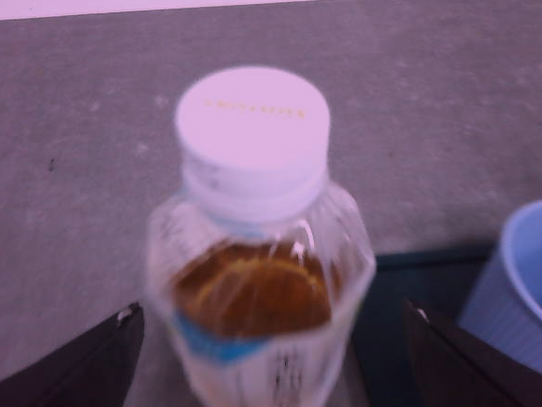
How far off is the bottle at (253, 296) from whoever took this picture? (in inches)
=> 4.2
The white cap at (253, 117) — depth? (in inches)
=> 3.7
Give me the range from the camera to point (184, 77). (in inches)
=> 18.4
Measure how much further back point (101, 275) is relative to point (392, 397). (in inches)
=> 2.2
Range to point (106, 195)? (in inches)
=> 14.0
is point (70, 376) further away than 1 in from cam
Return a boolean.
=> true
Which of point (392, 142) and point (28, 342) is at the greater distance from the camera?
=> point (392, 142)
